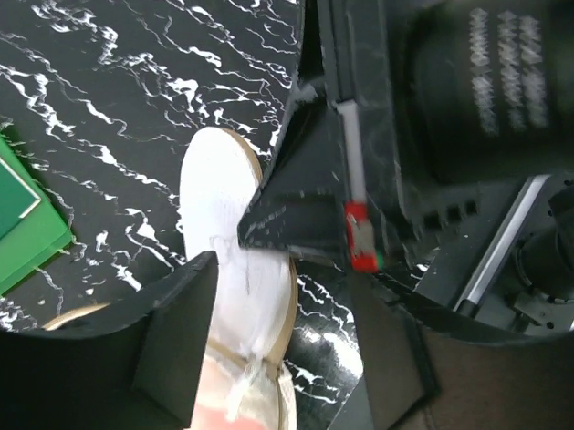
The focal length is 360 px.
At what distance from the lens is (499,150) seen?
0.290 feet

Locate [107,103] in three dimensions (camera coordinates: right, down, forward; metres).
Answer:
(-0.221, -0.137, 0.435)

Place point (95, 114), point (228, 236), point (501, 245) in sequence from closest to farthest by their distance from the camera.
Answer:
point (228, 236) < point (501, 245) < point (95, 114)

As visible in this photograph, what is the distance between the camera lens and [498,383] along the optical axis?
0.047 m

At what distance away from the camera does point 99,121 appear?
1.398 feet

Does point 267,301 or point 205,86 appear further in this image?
point 205,86

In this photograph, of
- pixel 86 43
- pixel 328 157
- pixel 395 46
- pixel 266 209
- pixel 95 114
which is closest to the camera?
pixel 395 46

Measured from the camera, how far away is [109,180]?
0.395 meters

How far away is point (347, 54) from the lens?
4.06 inches

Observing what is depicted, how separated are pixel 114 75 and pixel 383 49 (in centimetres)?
45.9

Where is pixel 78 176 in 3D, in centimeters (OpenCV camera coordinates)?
(-23.6, -4.4, 40.0)

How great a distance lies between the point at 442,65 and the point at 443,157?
0.024 metres

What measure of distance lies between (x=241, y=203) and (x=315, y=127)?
2.59 inches

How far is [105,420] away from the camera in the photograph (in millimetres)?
64

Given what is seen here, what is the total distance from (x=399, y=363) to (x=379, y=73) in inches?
2.74

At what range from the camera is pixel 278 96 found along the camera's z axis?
0.423 m

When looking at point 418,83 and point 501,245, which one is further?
point 501,245

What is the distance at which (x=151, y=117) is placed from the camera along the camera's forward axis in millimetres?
423

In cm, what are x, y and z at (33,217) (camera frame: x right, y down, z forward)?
(-26.8, 0.2, 37.1)

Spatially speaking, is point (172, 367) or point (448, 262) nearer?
point (172, 367)

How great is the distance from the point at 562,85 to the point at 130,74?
0.481 m

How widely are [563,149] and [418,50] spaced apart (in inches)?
1.65

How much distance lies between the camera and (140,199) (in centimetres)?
38.4
